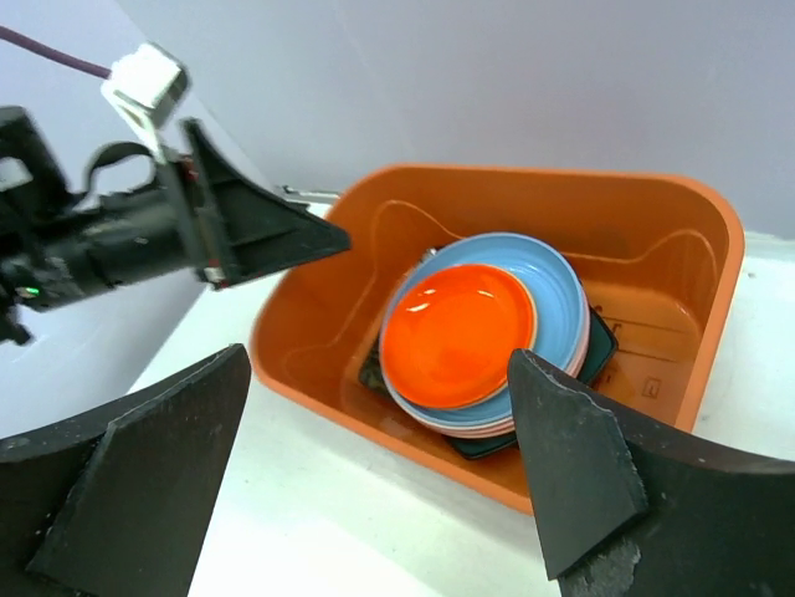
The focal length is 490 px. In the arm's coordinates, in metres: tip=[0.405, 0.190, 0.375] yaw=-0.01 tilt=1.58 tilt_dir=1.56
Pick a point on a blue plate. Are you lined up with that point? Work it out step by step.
Blue plate: at (528, 258)
Going straight down, the gripper lands at: (570, 577)
Error right in the picture ≈ 0.030 m (measured in the arm's xy plane; from this camera angle, the point appears left of the landing spot)
Error up in the picture ≈ 0.253 m
Picture right, in the arm's axes = (cos(yaw), sin(yaw)) = (cos(-0.01), sin(-0.01)) = (1.000, -0.010)
Picture up, in the arm's axes = (-sin(yaw), cos(yaw)) = (0.010, 1.000)
Move = error right × picture right + error up × picture up = 0.030 × (1.000, -0.010) + 0.253 × (0.010, 1.000) = (0.033, 0.253) m
New position = tip + move = (0.405, 0.190) + (0.033, 0.253) = (0.438, 0.443) m
Length of the move = √(0.033² + 0.253²) = 0.255 m
Lined up (within 0.02 m)? 0.255 ≥ 0.02, so no
